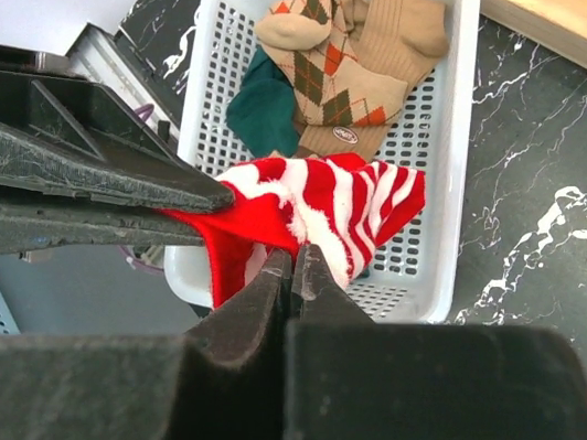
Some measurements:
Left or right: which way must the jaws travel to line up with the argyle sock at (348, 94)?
right

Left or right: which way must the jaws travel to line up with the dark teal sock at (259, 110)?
left

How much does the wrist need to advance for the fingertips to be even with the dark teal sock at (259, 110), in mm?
291 mm

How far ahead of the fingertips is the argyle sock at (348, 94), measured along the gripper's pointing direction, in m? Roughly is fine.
0.29 m

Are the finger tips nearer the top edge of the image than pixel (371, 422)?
yes

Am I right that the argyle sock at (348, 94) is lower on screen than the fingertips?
no

